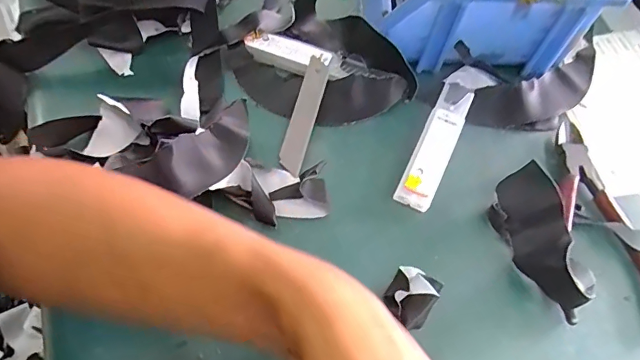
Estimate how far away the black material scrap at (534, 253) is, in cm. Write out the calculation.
Opposite edges: (497, 184), (575, 322)
Real size ≈ 10.5 cm
Size in pixels = sqrt((575 - 497)^2 + (322 - 184)^2) = 159 px
Focal length ≈ 450 px
Distance = focal length * real size / size in pixels = 450 * 10.5 / 159 = 29.7 cm
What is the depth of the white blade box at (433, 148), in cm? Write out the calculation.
Opposite edges: (463, 86), (408, 207)
Real size ≈ 9.9 cm
Size in pixels = sqrt((463 - 408)^2 + (207 - 86)^2) = 133 px
Distance = focal length * real size / size in pixels = 450 * 9.9 / 133 = 33.5 cm
